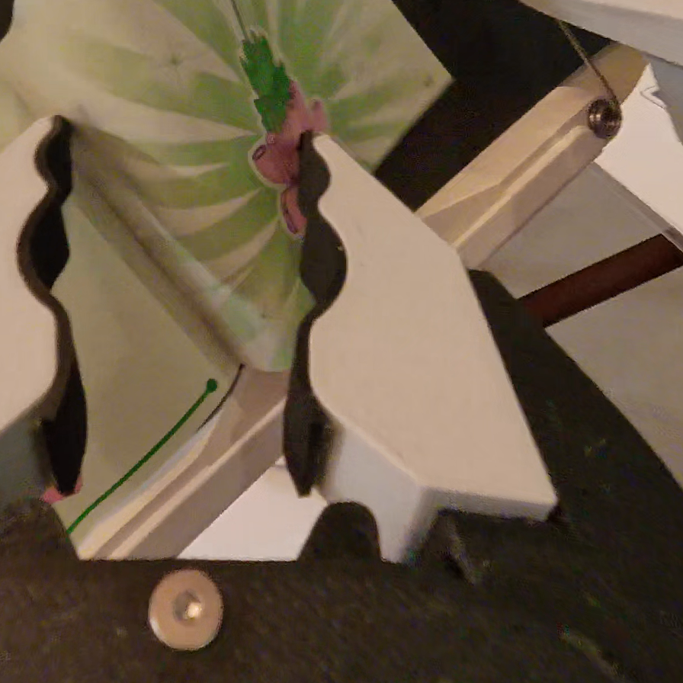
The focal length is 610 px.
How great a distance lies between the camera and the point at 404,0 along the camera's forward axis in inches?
6.51

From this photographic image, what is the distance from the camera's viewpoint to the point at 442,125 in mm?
181

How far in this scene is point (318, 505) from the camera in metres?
0.298

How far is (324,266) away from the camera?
4.20 inches

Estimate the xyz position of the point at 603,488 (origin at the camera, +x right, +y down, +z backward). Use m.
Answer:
(0.025, 0.013, -0.077)

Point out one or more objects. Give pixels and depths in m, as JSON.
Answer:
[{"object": "open instruction booklet", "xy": [178, 53], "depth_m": 0.131}, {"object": "white stand", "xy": [519, 172], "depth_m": 0.182}]

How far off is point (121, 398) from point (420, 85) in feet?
0.388

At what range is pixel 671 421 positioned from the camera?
0.292 m

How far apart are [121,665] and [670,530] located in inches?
2.10

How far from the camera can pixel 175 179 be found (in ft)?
0.450

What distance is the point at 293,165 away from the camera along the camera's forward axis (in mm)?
153

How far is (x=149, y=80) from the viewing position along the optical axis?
0.421 ft

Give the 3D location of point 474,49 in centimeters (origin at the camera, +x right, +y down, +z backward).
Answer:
(3.9, -8.7, -18.0)
